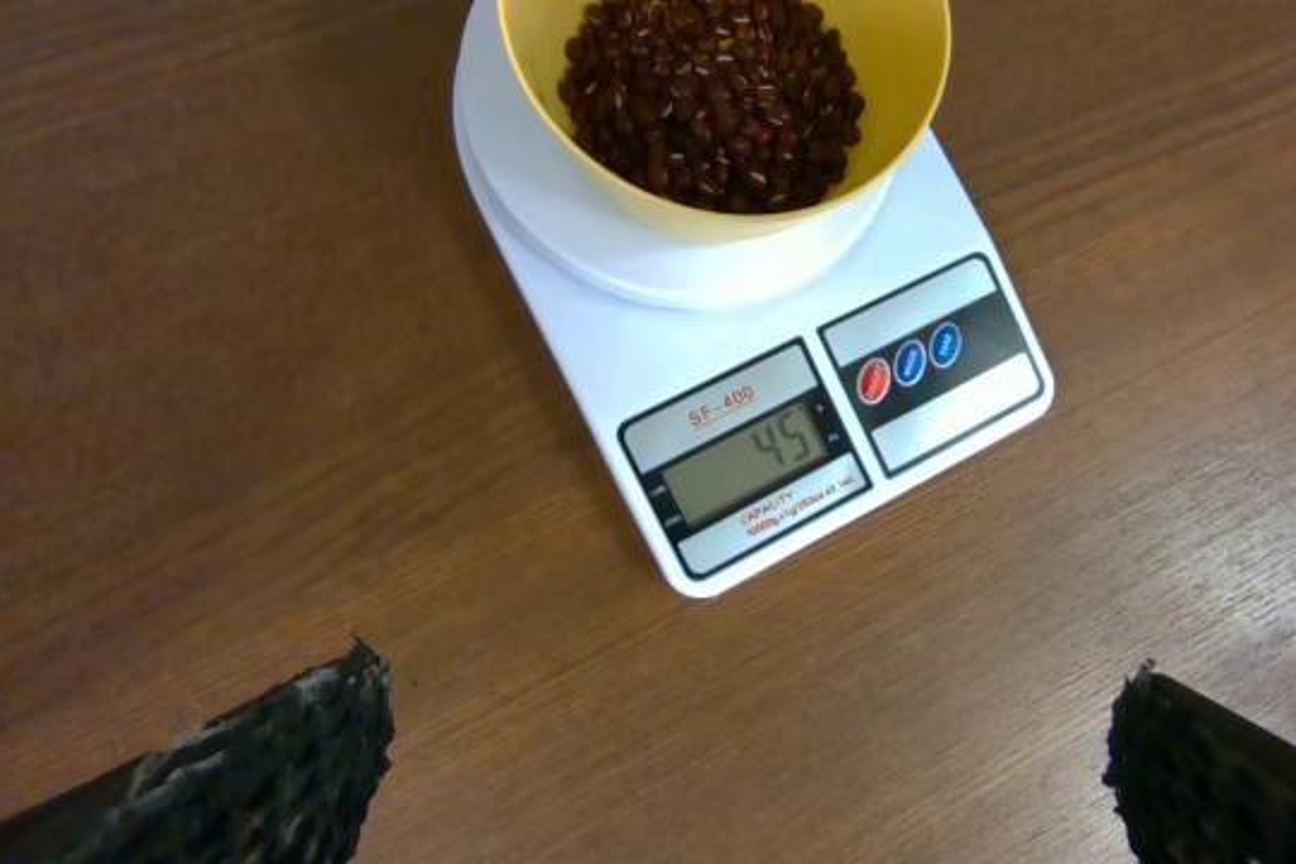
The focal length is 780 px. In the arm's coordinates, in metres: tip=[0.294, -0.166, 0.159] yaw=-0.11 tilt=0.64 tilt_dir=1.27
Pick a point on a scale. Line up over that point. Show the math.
Scale: pixel (620, 361)
Where the gripper would land: (690, 621)
Gap right in the image: about -0.025 m
Gap up in the image: about 0.081 m
Image right, in the arm's axes = (cos(yaw), sin(yaw)) = (cos(-0.11), sin(-0.11)) = (0.994, -0.110)
Image up, in the arm's axes = (-sin(yaw), cos(yaw)) = (0.110, 0.994)
Move = gap right * image right + gap up * image up = -0.025 * (0.994, -0.110) + 0.081 * (0.110, 0.994) = (-0.016, 0.083) m
Target = tip + move = (0.294, -0.166) + (-0.016, 0.083) = (0.278, -0.083) m
Distance to move = sqrt((-0.016)^2 + 0.083^2) = 0.085 m
Already lined up (within 0.02 m)? 0.085 >= 0.02, so no
